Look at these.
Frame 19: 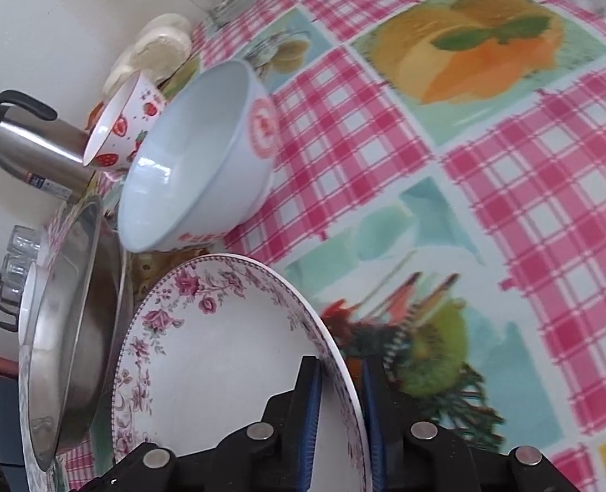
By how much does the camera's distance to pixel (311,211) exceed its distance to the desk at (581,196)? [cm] around 7.4 centimetres
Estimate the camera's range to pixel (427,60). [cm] around 15.7 centimetres
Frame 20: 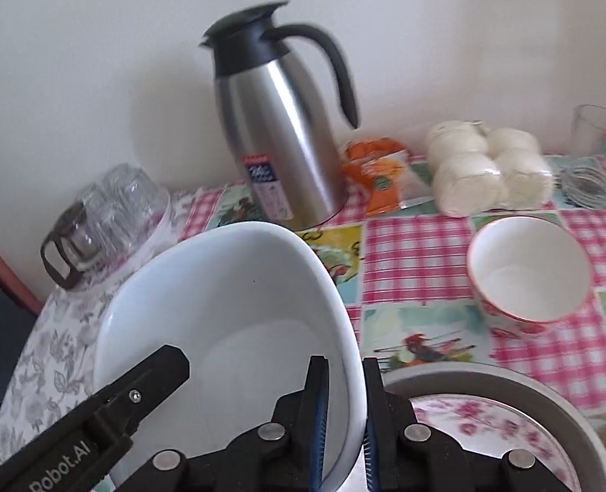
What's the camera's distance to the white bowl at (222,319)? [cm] around 16.3 centimetres
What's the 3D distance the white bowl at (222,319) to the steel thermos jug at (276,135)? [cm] around 25.2 centimetres
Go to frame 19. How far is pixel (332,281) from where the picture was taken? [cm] around 14.6 centimetres
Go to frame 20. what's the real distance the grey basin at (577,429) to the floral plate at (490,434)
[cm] around 6.3 centimetres
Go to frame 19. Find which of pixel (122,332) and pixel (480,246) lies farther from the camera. pixel (122,332)
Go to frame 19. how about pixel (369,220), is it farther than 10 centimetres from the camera yes
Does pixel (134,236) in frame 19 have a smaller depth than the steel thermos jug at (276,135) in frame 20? yes
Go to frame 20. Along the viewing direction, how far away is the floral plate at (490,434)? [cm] around 18.0 centimetres
